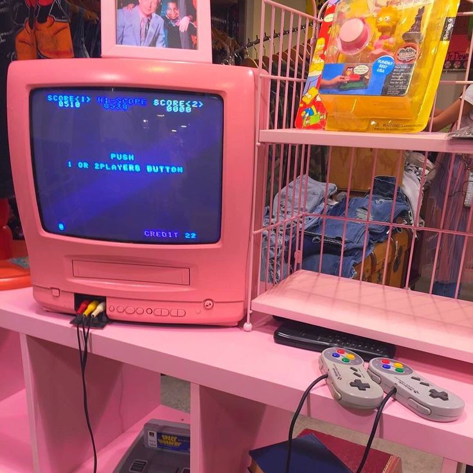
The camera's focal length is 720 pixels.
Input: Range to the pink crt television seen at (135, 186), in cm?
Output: 107.0 cm
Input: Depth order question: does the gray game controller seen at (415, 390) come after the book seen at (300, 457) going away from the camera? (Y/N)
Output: N
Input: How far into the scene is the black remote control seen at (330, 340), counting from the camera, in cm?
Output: 107.2 cm
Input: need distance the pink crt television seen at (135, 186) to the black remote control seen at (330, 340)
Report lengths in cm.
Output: 36.7 cm
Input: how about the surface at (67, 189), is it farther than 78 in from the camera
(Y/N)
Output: N
